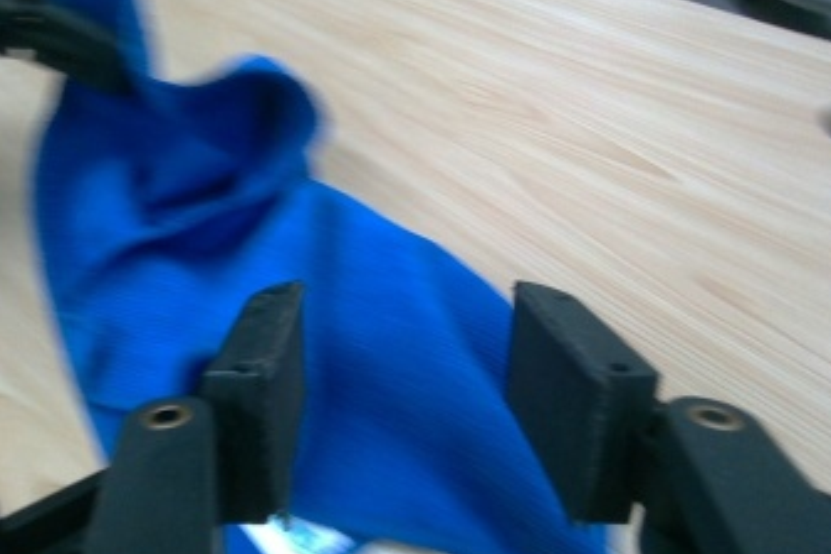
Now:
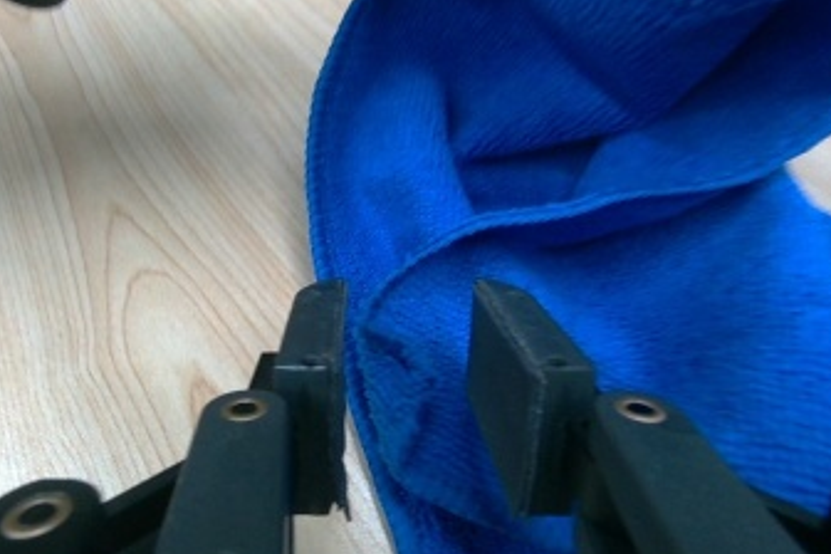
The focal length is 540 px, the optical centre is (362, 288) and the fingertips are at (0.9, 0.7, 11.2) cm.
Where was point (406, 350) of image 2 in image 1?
[80, 322]
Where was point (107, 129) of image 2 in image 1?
out of view
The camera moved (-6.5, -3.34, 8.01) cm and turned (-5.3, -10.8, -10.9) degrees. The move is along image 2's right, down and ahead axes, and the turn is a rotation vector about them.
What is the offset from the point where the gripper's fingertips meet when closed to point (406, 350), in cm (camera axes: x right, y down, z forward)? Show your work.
Match in image 1: (80, 322)
Lens distortion: small
Corrected for the turn = (80, 322) rotated by (5.3, 10.8, 10.9) degrees = (202, 231)
Shift in x = 202 - 406 = -204 px
Pixels from centre = 202 - 362 = -160 px
Depth = (focal length · move right - pixels from centre · move ahead) / shift = (540 · (-6.5) - (-160) · 8.01) / (-204) = (-3510 - (-1281.6)) / (-204) = -2228.4 / (-204) = 10.9 cm
Right of the camera = (x - centre x) · depth / focal length = (406 - 362) · 10.9 / 540 = 0.9 cm
Down from the camera = (y - centre y) · depth / focal length = (350 - 288) · 10.9 / 540 = 1.3 cm
From the fingertips = (right, down, depth) - fingertips = (0.9, 1.3, 10.9) - (0.9, 0.7, 11.2) = (0.0, 0.6, -0.3) cm
Would the fingertips close on that exact spot? yes
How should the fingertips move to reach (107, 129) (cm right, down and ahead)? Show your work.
Match in image 1: out of view, so can't triangulate
Depth ≈ 20.0 cm
Right of the camera = (x - centre x) · depth / focal length = (107 - 362) · 20.0 / 540 = -9.4 cm
Down from the camera = (y - centre y) · depth / focal length = (129 - 288) · 20.0 / 540 = -5.9 cm
From the fingertips = (right, down, depth) - fingertips = (-9.4, -5.9, 20.0) - (0.9, 0.7, 11.2) = (-10.3, -6.6, 8.8) cm
Would the fingertips close on that exact spot? no
